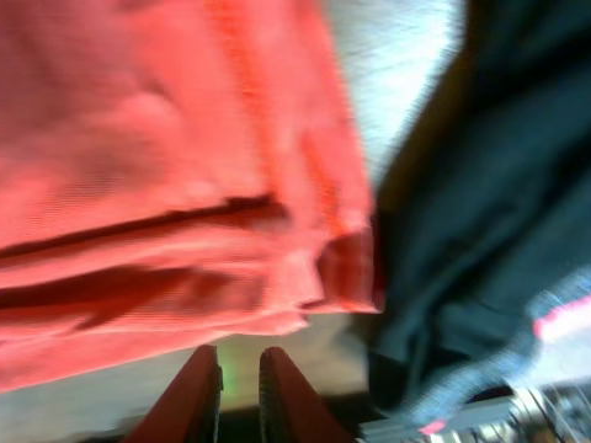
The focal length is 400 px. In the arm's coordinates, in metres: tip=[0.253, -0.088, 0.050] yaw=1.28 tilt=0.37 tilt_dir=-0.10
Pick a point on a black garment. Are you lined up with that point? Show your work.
Black garment: pixel (517, 211)
Spot straight below the gripper: (230, 238)
Offset right in the picture ≈ 0.090 m
Offset up in the picture ≈ 0.006 m
Picture right, in the arm's axes = (cos(yaw), sin(yaw)) = (cos(1.28), sin(1.28)) = (0.287, 0.958)
Picture up, in the arm's axes = (-sin(yaw), cos(yaw)) = (-0.958, 0.287)
Move = offset right · picture right + offset up · picture up = 0.090 · (0.287, 0.958) + 0.006 · (-0.958, 0.287) = (0.020, 0.088) m
Goal = tip + move = (0.253, -0.088) + (0.020, 0.088) = (0.273, 0.000) m
Length of the move = √(0.020² + 0.088²) = 0.090 m
Lined up (within 0.02 m)? 0.090 ≥ 0.02, so no
